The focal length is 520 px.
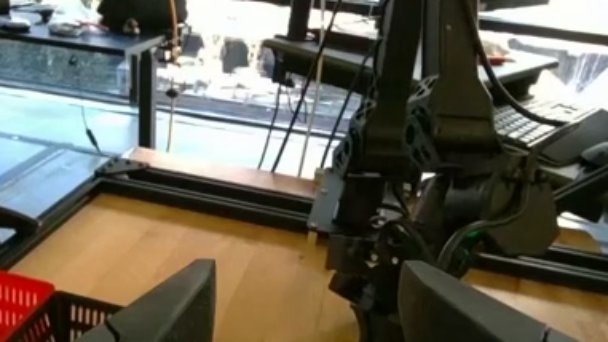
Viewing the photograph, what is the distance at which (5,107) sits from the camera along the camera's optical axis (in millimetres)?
3126

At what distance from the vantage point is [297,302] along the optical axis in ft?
1.823

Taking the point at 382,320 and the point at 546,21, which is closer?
the point at 382,320

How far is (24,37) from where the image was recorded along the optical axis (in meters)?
1.742

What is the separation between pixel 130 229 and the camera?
0.640m

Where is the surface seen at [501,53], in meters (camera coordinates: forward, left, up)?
(1.281, -0.466, 0.277)

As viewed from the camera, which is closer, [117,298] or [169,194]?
[117,298]

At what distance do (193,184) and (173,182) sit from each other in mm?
31

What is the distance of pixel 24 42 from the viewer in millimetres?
1743

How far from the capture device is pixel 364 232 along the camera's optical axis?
0.675 metres

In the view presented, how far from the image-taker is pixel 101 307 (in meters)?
0.429

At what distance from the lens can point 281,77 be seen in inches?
46.96

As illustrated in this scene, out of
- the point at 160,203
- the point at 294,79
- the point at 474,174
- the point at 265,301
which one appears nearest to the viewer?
the point at 474,174

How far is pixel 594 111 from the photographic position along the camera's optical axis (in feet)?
3.835

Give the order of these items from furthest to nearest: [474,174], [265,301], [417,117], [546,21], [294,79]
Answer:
[546,21] > [294,79] > [265,301] > [417,117] > [474,174]

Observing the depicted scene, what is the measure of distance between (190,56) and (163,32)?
120.3cm

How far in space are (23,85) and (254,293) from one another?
3400mm

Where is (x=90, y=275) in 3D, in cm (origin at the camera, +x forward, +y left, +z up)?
(54.0, 23.3, -11.4)

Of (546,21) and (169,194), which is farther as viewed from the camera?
(546,21)

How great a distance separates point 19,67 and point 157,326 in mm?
3788

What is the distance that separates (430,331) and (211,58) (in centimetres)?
327.0

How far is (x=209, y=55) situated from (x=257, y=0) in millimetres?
443

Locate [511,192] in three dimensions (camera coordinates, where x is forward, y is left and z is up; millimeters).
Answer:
(400, -154, -17)
